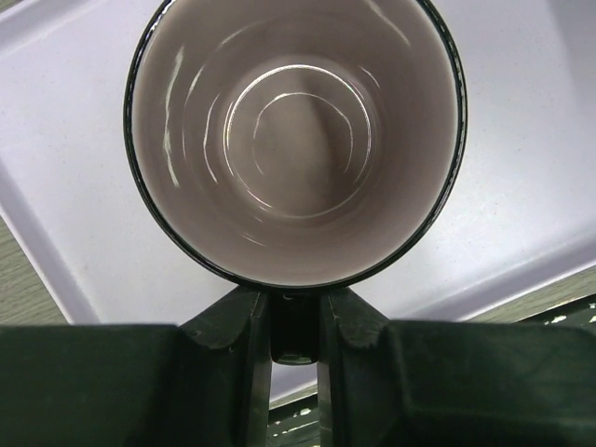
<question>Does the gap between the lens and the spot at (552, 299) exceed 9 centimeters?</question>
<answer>yes</answer>
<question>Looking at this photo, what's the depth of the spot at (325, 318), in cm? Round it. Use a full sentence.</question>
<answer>Seen from the camera, the spot at (325, 318) lies at a depth of 9 centimeters.</answer>
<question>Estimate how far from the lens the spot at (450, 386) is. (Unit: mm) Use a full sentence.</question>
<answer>Seen from the camera, the spot at (450, 386) lies at a depth of 31 millimeters.</answer>
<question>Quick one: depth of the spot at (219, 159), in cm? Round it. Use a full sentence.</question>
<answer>Seen from the camera, the spot at (219, 159) lies at a depth of 13 centimeters.</answer>
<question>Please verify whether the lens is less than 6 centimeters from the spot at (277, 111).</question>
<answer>no</answer>
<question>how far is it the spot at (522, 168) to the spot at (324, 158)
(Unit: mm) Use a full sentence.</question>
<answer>From the spot at (522, 168) to the spot at (324, 158) it is 111 millimeters.</answer>
